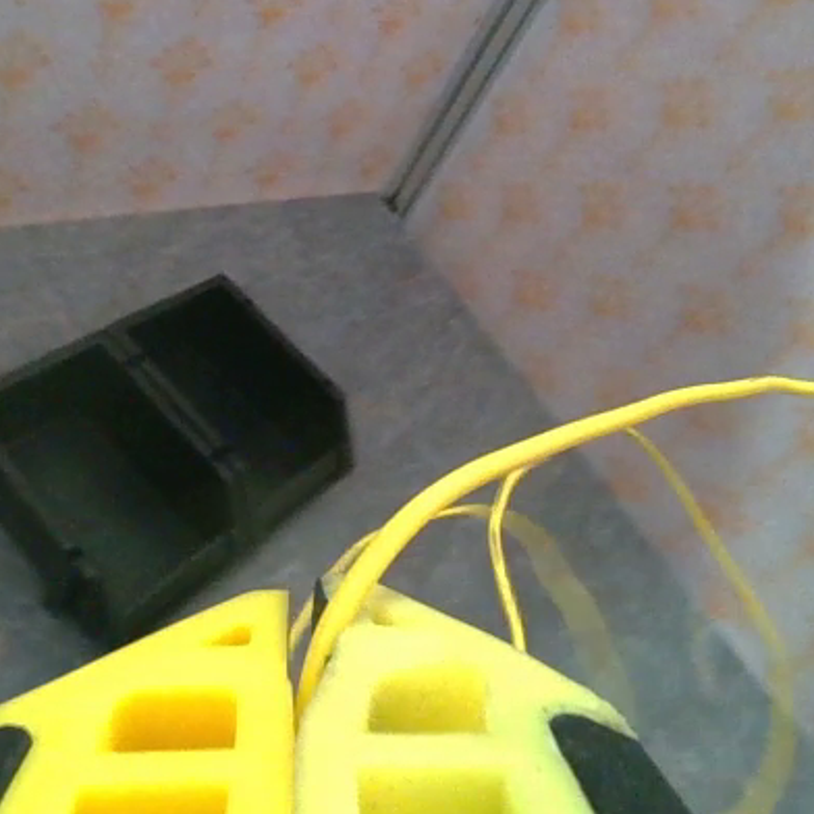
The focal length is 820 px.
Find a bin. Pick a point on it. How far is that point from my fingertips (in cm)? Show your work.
Where the fingertips would meet: at (311, 624), depth ≈ 9.4 cm
Bin: at (146, 445), depth ≈ 57.2 cm
Forward = object depth - fingertip depth = 57.2 - 9.4 = 47.8 cm
Right of the fingertips ≈ -11.0 cm
Down from the fingertips ≈ 5.2 cm
Straight-line distance = √(forward² + right² + down²) = √(47.8² + (-11.0)² + 5.2²) = 49.3 cm
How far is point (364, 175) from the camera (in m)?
0.946
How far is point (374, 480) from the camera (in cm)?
67.5
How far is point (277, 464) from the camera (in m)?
0.642
